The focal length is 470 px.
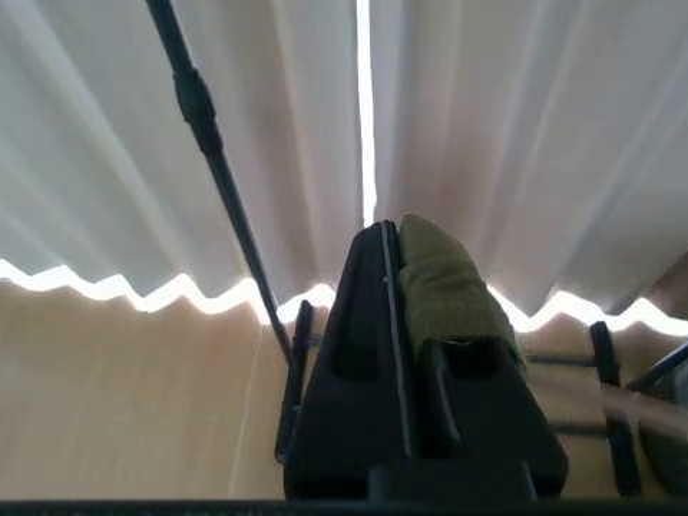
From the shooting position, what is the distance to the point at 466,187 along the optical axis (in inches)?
28.81

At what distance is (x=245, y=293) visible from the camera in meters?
1.22

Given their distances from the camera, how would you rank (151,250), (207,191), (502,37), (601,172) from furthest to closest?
1. (151,250)
2. (207,191)
3. (601,172)
4. (502,37)

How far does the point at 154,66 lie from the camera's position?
62.7cm

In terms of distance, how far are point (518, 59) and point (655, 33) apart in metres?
0.14

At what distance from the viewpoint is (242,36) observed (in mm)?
564

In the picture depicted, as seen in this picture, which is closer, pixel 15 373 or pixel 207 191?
pixel 207 191

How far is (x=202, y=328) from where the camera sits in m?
1.19

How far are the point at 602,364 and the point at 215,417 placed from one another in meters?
0.90

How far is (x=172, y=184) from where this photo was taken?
84.7cm

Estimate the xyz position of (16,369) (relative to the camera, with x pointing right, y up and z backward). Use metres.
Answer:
(-0.811, -0.276, -1.170)

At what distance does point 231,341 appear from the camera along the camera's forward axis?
1.16 m

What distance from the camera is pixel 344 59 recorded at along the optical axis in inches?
21.63

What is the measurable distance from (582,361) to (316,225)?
702 mm

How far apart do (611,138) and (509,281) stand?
16.29 inches

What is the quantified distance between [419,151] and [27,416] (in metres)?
1.09

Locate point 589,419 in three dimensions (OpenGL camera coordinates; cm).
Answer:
(54.5, -35.8, -100.3)

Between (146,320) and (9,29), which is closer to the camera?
(9,29)

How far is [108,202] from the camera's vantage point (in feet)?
3.05

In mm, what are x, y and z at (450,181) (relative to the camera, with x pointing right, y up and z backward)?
(170, 123, -733)

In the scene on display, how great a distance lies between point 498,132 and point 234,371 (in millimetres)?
815

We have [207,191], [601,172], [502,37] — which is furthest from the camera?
[207,191]

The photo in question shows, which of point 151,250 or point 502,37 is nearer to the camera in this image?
point 502,37
